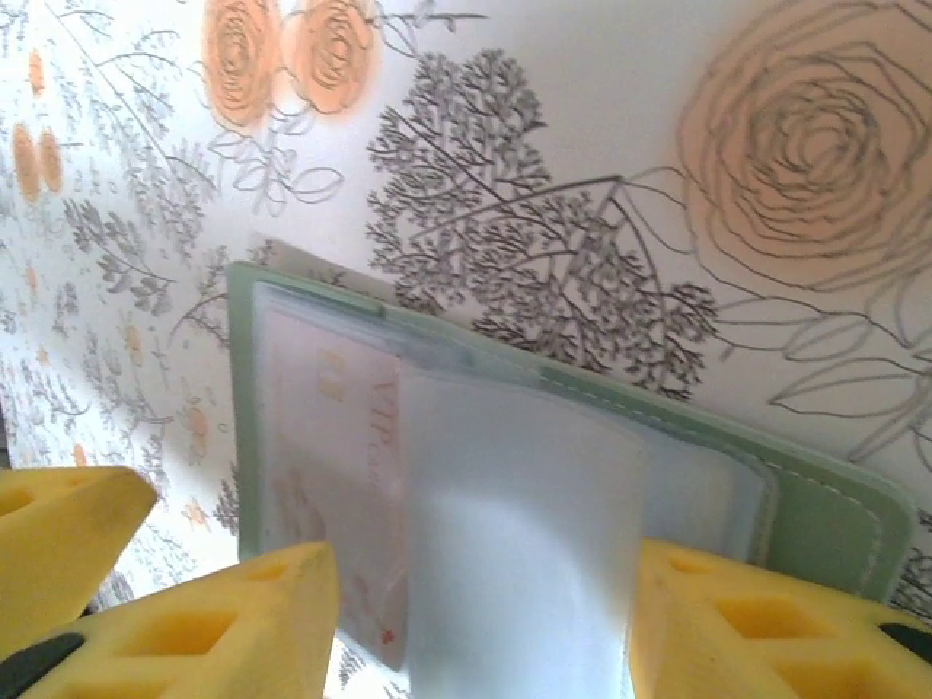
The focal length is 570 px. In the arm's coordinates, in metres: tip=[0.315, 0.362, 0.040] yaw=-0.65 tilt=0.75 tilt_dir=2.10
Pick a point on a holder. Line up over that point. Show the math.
Holder: pixel (823, 510)
Spot straight below the gripper: (535, 527)
Error right in the image: about 0.045 m
Error up in the image: about 0.015 m
Image right, in the arm's axes = (cos(yaw), sin(yaw)) = (cos(-0.65), sin(-0.65)) = (0.796, -0.605)
Image up, in the arm's axes = (-sin(yaw), cos(yaw)) = (0.605, 0.796)
Move = error right * image right + error up * image up = 0.045 * (0.796, -0.605) + 0.015 * (0.605, 0.796) = (0.045, -0.015) m
Goal = tip + move = (0.315, 0.362) + (0.045, -0.015) = (0.360, 0.347) m
Distance to move = sqrt(0.045^2 + (-0.015)^2) = 0.047 m
Lined up to begin with (within 0.02 m)? 0.047 >= 0.02, so no
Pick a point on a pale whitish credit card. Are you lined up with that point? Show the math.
Pale whitish credit card: pixel (517, 495)
Spot straight below the gripper: (535, 527)
Error right in the image: about -0.003 m
Error up in the image: about 0.006 m
Image right, in the arm's axes = (cos(yaw), sin(yaw)) = (cos(-0.65), sin(-0.65)) = (0.796, -0.605)
Image up, in the arm's axes = (-sin(yaw), cos(yaw)) = (0.605, 0.796)
Move = error right * image right + error up * image up = -0.003 * (0.796, -0.605) + 0.006 * (0.605, 0.796) = (0.001, 0.007) m
Goal = tip + move = (0.315, 0.362) + (0.001, 0.007) = (0.316, 0.369) m
Distance to move = sqrt(0.001^2 + 0.007^2) = 0.007 m
Lined up (within 0.02 m)? 0.007 < 0.02, so yes
